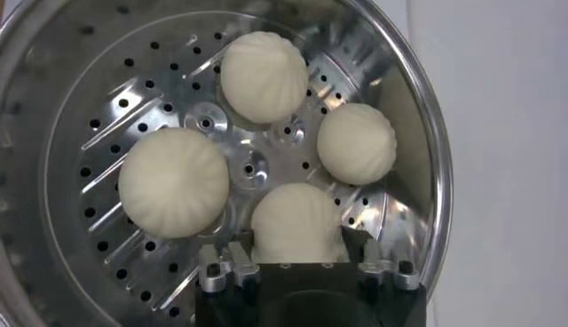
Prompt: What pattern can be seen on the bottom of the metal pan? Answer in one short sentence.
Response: It has small round holes and raised ridges.

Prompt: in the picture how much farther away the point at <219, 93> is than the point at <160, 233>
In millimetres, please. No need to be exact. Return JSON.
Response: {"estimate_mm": 54}

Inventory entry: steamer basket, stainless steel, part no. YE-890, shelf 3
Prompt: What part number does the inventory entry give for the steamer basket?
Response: Part no. YE-890

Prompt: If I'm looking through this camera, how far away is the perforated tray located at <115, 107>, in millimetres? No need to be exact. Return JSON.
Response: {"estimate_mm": 218}

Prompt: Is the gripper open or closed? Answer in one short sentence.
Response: The gripper is open, with its fingers spread apart.

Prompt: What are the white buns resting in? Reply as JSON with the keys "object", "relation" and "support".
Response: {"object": "white buns", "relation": "in", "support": "round metal steamer"}

